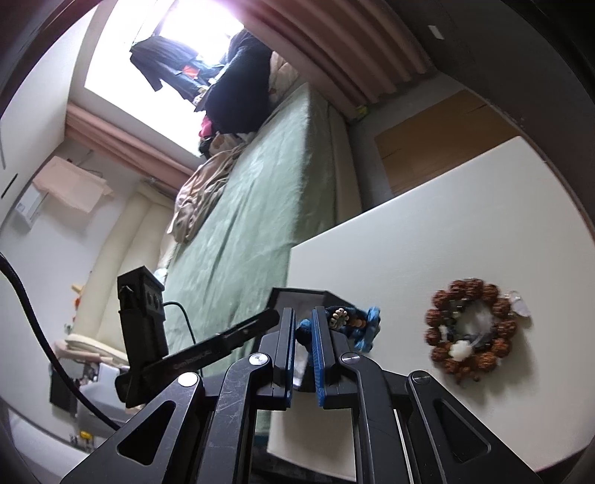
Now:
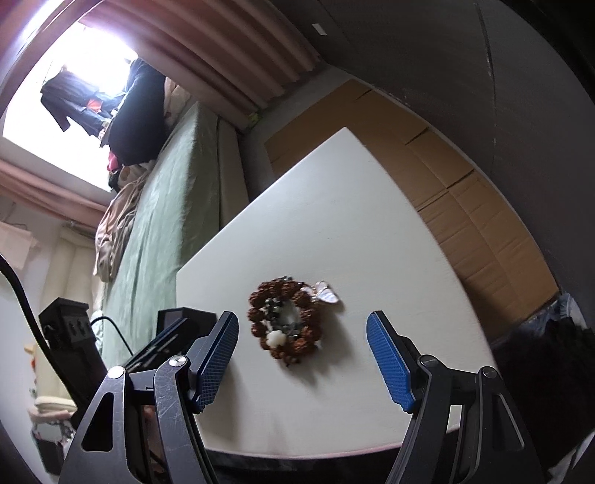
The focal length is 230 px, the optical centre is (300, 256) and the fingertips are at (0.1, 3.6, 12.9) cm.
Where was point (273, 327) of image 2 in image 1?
[450, 335]
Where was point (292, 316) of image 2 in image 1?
[472, 325]
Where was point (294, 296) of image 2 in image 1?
[497, 302]
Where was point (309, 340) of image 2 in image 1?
[497, 356]
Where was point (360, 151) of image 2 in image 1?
[539, 166]
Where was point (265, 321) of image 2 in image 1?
[442, 327]
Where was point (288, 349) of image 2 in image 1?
[472, 363]
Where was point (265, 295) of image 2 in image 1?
[460, 295]
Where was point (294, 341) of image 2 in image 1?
[478, 355]
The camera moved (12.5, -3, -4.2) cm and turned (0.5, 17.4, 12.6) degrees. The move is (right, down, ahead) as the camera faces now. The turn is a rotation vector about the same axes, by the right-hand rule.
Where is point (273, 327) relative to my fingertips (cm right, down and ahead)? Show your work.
Match in image 1: (450, 335)
Lens distortion: too large to triangulate
Estimated depth ≈ 24.5 cm
Right of the camera ≈ -3.1 cm
Down from the camera ≈ 7.8 cm
From the fingertips = (right, down, depth) − fingertips = (-3.1, 7.8, 24.5) − (0.1, 3.6, 12.9) = (-3.2, 4.2, 11.6) cm
Between the fingers? no
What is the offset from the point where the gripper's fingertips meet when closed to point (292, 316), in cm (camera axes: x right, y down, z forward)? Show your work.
Match in image 1: (472, 325)
Lens distortion: too large to triangulate
Estimated depth ≈ 24.7 cm
Right of the camera ≈ -0.9 cm
Down from the camera ≈ 6.6 cm
From the fingertips = (right, down, depth) − fingertips = (-0.9, 6.6, 24.7) − (0.1, 3.6, 12.9) = (-1.0, 3.0, 11.8) cm
Between the fingers? no
